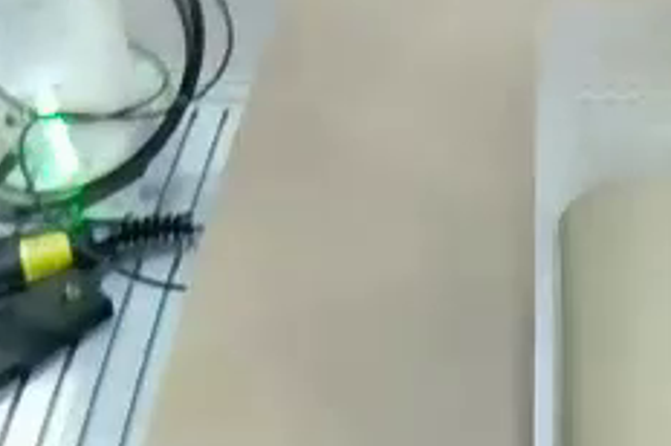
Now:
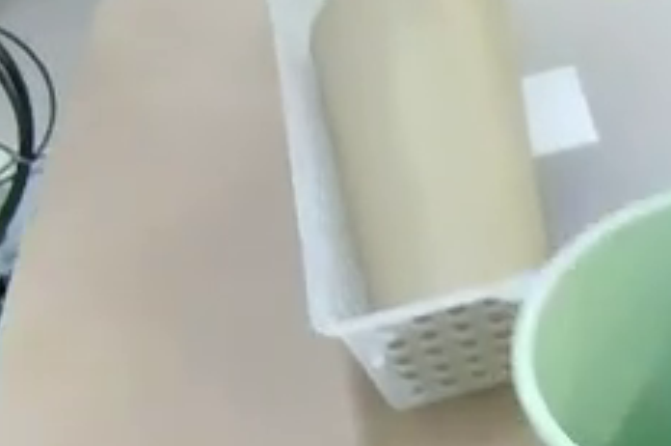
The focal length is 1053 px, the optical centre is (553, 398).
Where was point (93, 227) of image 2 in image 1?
[275, 264]
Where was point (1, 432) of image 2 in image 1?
out of view
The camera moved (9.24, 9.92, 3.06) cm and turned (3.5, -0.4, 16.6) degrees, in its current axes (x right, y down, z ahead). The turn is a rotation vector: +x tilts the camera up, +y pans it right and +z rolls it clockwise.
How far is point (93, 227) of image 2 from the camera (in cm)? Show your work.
Same point in image 1: (275, 264)
Lens distortion: too large to triangulate
Depth ~ 53.0 cm
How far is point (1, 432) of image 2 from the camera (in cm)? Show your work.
Same point in image 1: out of view, so can't triangulate
Depth ~ 42.1 cm
